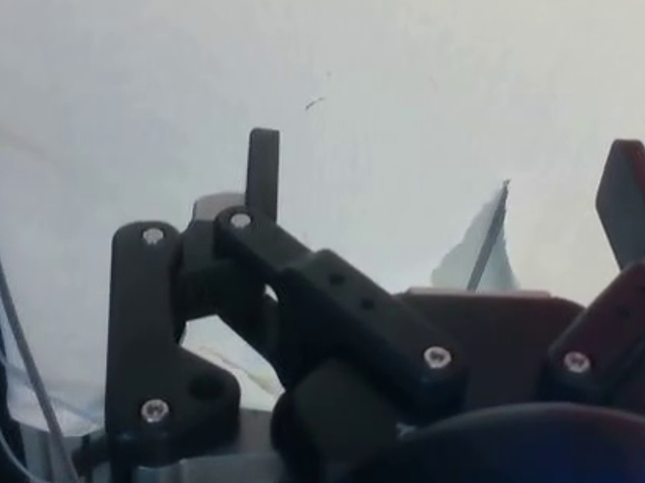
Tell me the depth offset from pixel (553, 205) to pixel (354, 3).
-0.122 meters
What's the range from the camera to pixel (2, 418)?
0.997 meters
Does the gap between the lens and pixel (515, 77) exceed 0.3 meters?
Yes
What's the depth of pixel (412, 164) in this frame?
0.675 meters
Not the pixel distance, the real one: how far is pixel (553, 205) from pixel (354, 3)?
0.227 meters
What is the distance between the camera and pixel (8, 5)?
0.582 meters
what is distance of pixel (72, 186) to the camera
0.687 meters
